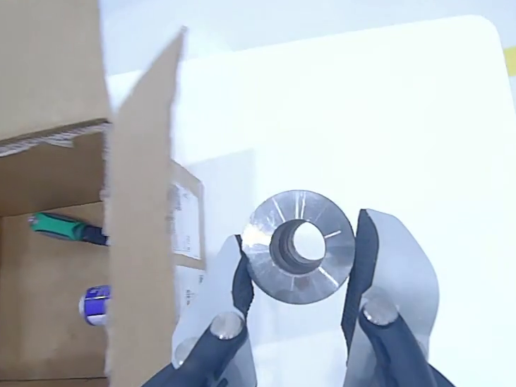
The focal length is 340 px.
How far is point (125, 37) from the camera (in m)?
1.266
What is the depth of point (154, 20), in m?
1.256
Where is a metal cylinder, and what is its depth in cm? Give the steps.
Position in the image: (286, 273)
Edge pixels: (282, 192), (317, 301)
Span in the image = sqrt((317 - 282)^2 + (301 - 192)^2) = 114 px
Real span ≈ 3.6 cm
Distance from the camera = focal length * real span / span in the image = 340 * 3.6 / 114 = 10.7 cm
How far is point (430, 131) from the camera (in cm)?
39.0
